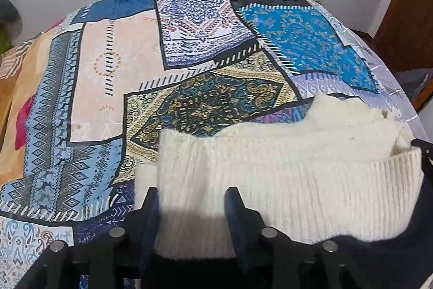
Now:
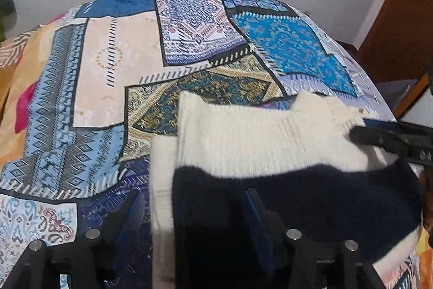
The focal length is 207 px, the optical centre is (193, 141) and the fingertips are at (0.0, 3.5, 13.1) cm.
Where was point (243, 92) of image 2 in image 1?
[251, 97]
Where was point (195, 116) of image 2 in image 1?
[174, 153]
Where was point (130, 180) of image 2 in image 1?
[120, 208]
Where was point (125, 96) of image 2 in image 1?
[124, 106]
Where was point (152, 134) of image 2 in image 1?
[149, 151]
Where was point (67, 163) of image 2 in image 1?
[63, 182]
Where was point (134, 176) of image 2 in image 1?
[124, 204]
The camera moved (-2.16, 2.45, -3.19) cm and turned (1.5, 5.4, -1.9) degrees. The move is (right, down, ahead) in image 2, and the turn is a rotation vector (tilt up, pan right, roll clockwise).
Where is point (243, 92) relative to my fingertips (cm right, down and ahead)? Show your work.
In image 1: (251, 97)
Lens distortion: small
Without the rotation = (251, 97) rotated by (-1.5, -5.4, 1.9) degrees = (231, 105)
Shift in y = 105 - 92 = 13 px
Pixels from centre = 105 - 141 = -36 px
Depth = (focal length * move down - pixels from centre * move ahead) / shift = (207 * 2.45 - (-36) * (-3.19)) / 13 = (507.15 - 114.84) / 13 = 392.31 / 13 = 30.2 cm
Right of the camera ≈ 7.5 cm
Down from the camera ≈ -7.5 cm
Offset = (right, down, depth) - fingertips = (7.5, -7.5, 30.2) - (0.0, 3.5, 13.1) = (7.5, -11.0, 17.1) cm
Between the fingers? no
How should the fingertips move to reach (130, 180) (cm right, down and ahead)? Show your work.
In image 1: (120, 208)
Lens distortion: too large to triangulate
Depth ≈ 19.6 cm
Right of the camera ≈ -6.3 cm
Down from the camera ≈ 3.8 cm
Offset = (right, down, depth) - fingertips = (-6.3, 3.8, 19.6) - (0.0, 3.5, 13.1) = (-6.3, 0.3, 6.5) cm
Between the fingers? no
